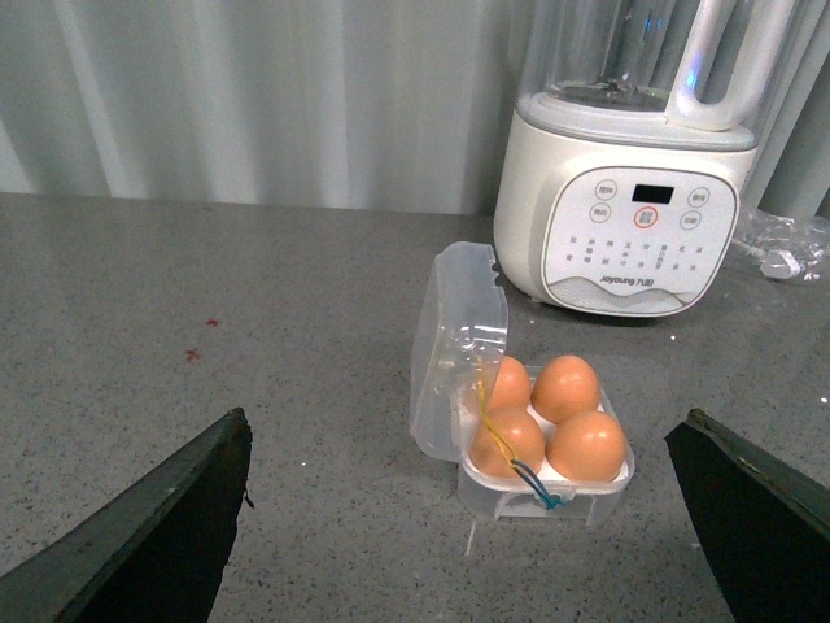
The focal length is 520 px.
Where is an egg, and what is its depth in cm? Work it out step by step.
Position in the image: (586, 447)
Edge pixels: (547, 445), (625, 445)
Apparent span = 625 - 547 = 78 px
Actual span ≈ 4.0 cm
Distance = focal length · actual span / apparent span = 520 · 4.0 / 78 = 26.7 cm
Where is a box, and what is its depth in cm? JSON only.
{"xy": [459, 344], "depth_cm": 22.7}
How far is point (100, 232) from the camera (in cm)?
61.6
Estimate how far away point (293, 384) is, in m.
0.385
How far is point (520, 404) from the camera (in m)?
0.313
